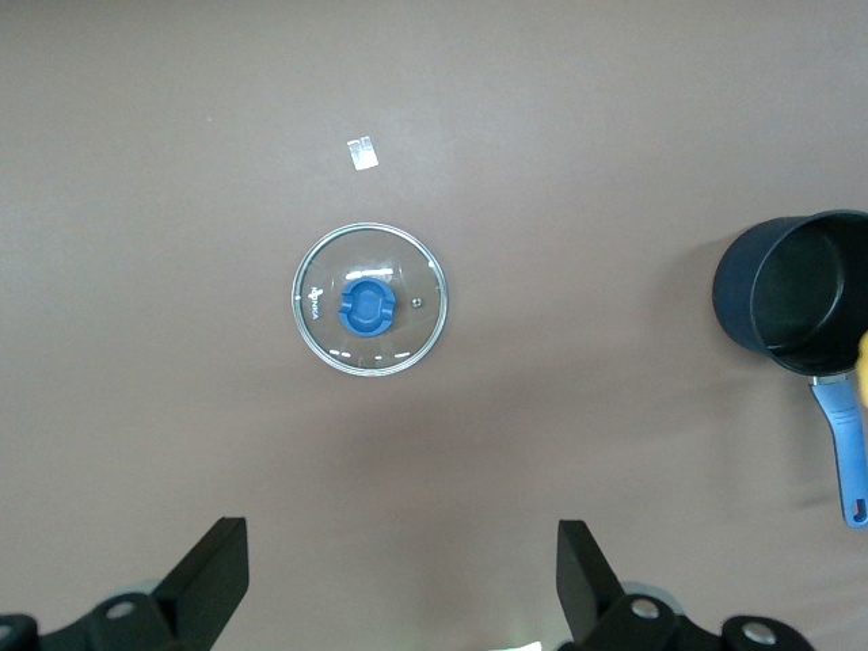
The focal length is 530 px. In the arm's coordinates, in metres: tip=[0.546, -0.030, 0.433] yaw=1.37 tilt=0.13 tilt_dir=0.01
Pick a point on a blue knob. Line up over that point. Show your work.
Blue knob: at (366, 311)
Going straight down, the gripper lands at: (417, 303)
Error right in the picture ≈ -0.052 m
Error up in the picture ≈ 0.003 m
Picture right, in the arm's axes = (cos(yaw), sin(yaw)) = (cos(1.37), sin(1.37)) = (0.199, 0.980)
Picture up, in the arm's axes = (-sin(yaw), cos(yaw)) = (-0.980, 0.199)
Move = error right * picture right + error up * picture up = -0.052 * (0.199, 0.980) + 0.003 * (-0.980, 0.199) = (-0.013, -0.050) m
New position = tip + move = (0.546, -0.030) + (-0.013, -0.050) = (0.533, -0.080) m
Distance to move = sqrt((-0.013)^2 + (-0.050)^2) = 0.052 m
Lined up already (within 0.02 m)? 0.052 >= 0.02, so no
